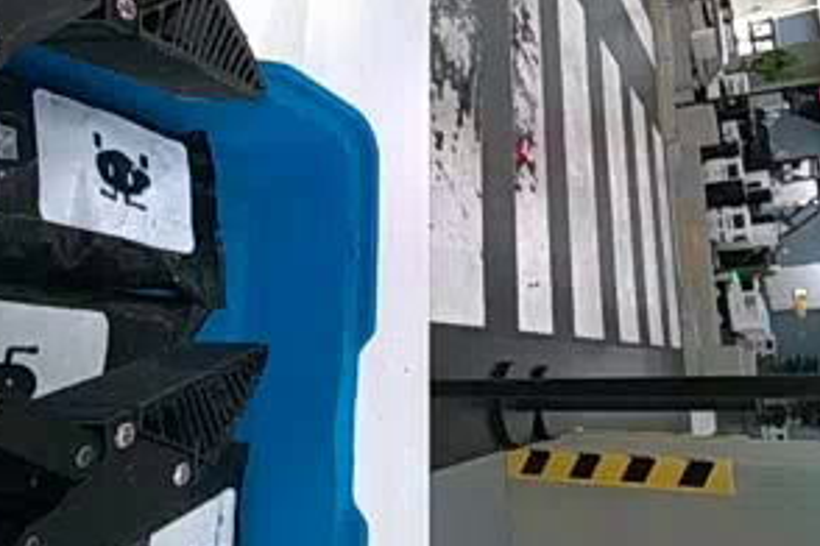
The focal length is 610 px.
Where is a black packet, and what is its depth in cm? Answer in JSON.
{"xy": [79, 218], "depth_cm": 22.6}
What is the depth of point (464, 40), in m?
2.431
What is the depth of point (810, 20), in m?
7.084
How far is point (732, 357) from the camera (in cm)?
623.3
